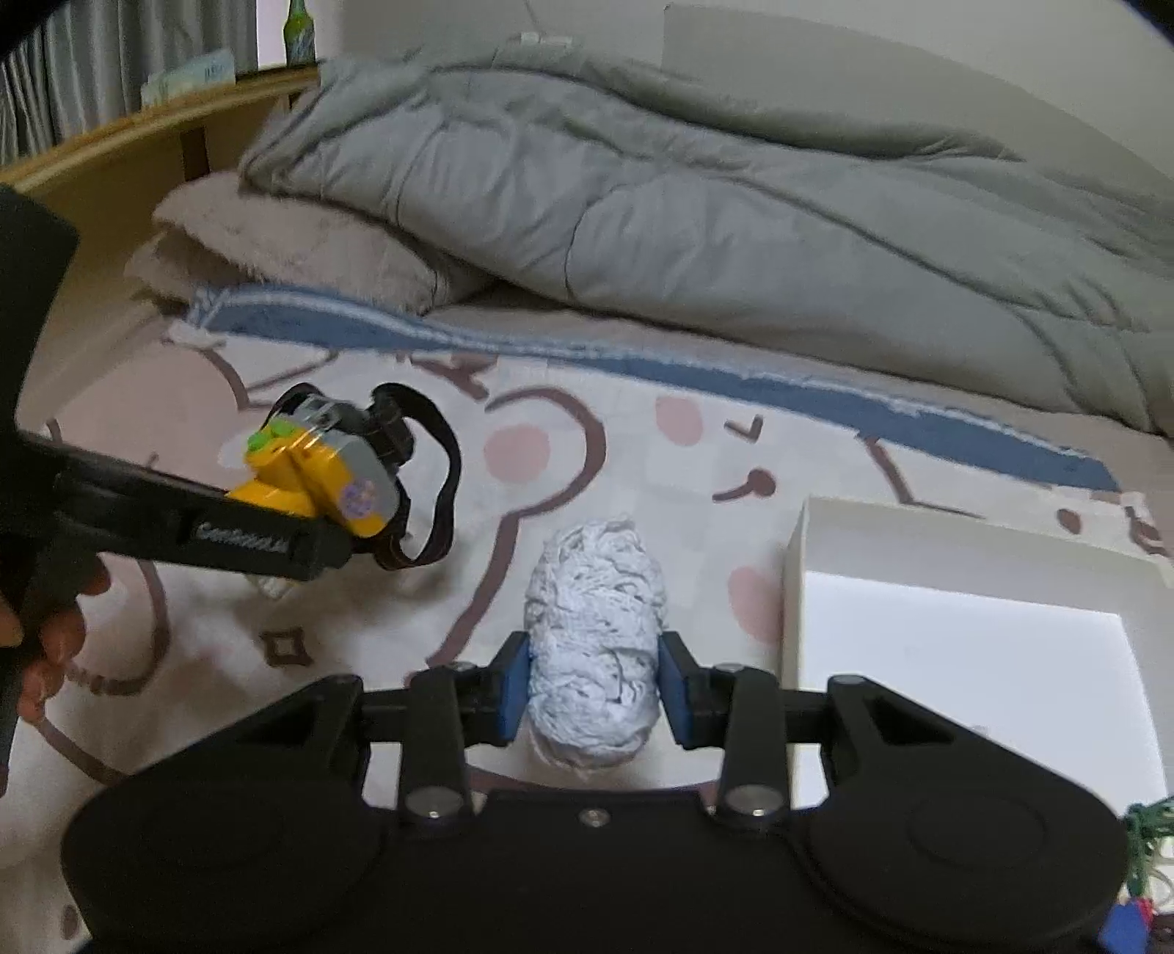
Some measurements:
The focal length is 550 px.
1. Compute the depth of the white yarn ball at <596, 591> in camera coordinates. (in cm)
13.8
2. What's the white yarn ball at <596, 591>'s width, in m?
0.031
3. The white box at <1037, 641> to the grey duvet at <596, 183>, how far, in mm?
557
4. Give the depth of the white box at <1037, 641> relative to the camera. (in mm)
239
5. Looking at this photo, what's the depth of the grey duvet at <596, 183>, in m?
0.500
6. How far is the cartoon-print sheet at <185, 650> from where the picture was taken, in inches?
9.3
